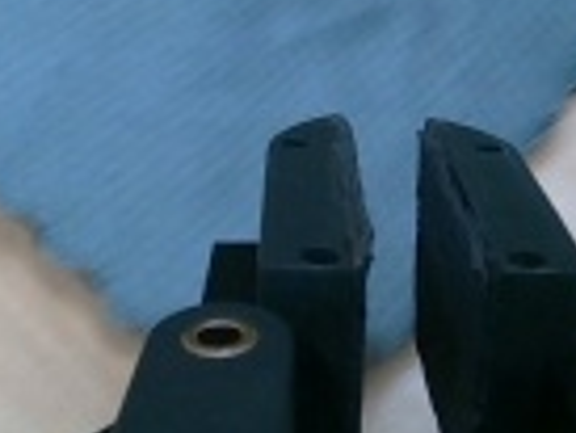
Question: In the actual world, the spot at (18, 115) is how far from the spot at (245, 170)? (in metres) A rough figure will do.
Answer: About 0.04 m.

Question: Identify the one closer to the camera: the spot at (174, 44) or the spot at (245, 367).
Answer: The spot at (245, 367) is in front.

Question: Quick one: depth of the spot at (245, 170)? (in metres) A rough figure will do.
Answer: It's 0.15 m away.

Question: Find the distance between the spot at (401, 90) and the camera. (in metres) A rough figure will do.
Answer: Roughly 0.16 m from the viewpoint.

Question: Say the depth of the spot at (145, 182). (in metres) A rough figure will do.
Answer: The camera is 0.15 m from the spot at (145, 182).

Question: The spot at (18, 115) — depth? (in metres) A rough figure will do.
Answer: Maybe 0.17 m.

Question: Please give distance of the spot at (145, 182) from the spot at (401, 90). (in metres) A rough figure will do.
Answer: Estimated: 0.05 m.

